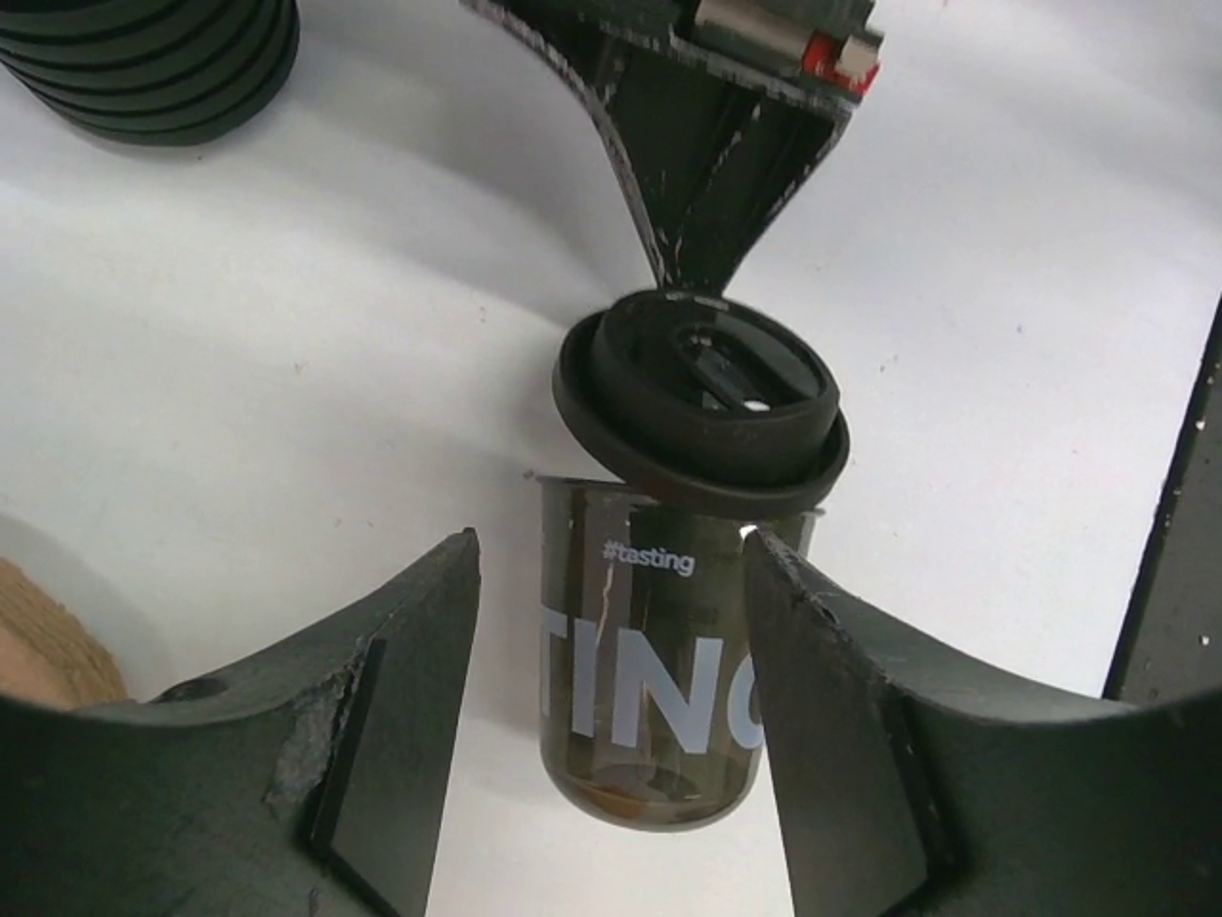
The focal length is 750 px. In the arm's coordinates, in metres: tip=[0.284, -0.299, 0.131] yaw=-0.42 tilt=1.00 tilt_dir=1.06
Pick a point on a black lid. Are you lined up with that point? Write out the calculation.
Black lid: at (690, 392)
Going straight down, the gripper lands at: (586, 552)
Gap right in the picture: about 0.024 m
Gap up in the picture: about 0.039 m
Picture right, in the arm's axes = (cos(yaw), sin(yaw)) = (cos(-0.42), sin(-0.42)) = (0.913, -0.408)
Picture up, in the arm's axes = (-sin(yaw), cos(yaw)) = (0.408, 0.913)
Move = gap right * picture right + gap up * picture up = 0.024 * (0.913, -0.408) + 0.039 * (0.408, 0.913) = (0.038, 0.026) m
Goal = tip + move = (0.284, -0.299) + (0.038, 0.026) = (0.322, -0.273) m
Length of the move = sqrt(0.038^2 + 0.026^2) = 0.046 m
Lined up (within 0.02 m)? 0.046 >= 0.02, so no
